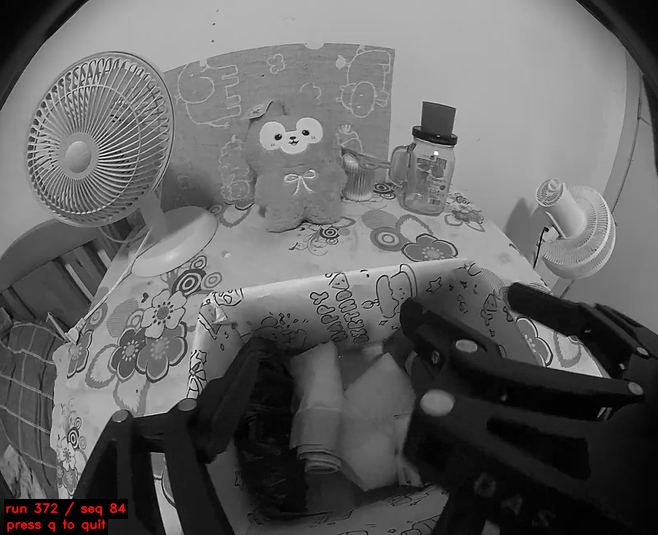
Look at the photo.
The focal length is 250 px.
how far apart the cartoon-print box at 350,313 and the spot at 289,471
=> 11.3 cm
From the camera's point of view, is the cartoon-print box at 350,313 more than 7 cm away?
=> yes
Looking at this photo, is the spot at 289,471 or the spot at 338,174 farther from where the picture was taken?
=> the spot at 338,174
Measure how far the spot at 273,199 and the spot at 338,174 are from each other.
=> 10.3 cm
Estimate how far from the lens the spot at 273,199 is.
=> 33.0 cm
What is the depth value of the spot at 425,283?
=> 17.3 cm
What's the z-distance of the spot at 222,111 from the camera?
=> 32.0 cm
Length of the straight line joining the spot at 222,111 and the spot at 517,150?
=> 68.2 cm
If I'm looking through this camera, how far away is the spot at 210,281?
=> 29.6 cm
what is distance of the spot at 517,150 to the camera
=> 45.1 cm
